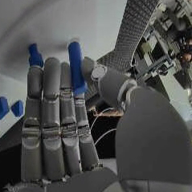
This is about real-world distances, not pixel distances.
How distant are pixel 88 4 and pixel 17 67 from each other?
9.2 cm

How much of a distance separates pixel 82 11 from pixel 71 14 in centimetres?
1.2

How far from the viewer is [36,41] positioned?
0.09 m

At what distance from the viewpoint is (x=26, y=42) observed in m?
0.08

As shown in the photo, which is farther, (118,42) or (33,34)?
(118,42)

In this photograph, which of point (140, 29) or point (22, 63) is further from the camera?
point (140, 29)

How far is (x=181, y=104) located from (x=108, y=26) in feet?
11.99

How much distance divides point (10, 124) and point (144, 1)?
0.34 m

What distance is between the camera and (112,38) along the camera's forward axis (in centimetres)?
19.2

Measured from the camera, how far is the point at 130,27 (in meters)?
0.20

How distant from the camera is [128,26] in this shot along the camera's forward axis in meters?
0.18

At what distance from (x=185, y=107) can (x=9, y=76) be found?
388.4 cm

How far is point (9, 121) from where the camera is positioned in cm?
19.5

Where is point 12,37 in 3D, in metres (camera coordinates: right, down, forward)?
(-0.070, -0.041, 0.071)

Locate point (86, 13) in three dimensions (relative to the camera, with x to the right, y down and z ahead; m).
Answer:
(-0.011, -0.071, 0.103)

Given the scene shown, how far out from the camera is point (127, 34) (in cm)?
21.6

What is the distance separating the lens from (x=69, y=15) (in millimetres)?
92

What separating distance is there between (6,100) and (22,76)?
3.5 cm

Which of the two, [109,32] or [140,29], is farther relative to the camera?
[140,29]

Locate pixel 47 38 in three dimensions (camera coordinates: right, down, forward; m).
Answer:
(-0.049, -0.047, 0.099)

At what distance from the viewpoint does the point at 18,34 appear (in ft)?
0.24

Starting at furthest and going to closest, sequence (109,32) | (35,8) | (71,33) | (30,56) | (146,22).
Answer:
(146,22)
(109,32)
(71,33)
(30,56)
(35,8)

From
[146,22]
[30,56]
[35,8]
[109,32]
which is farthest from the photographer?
[146,22]
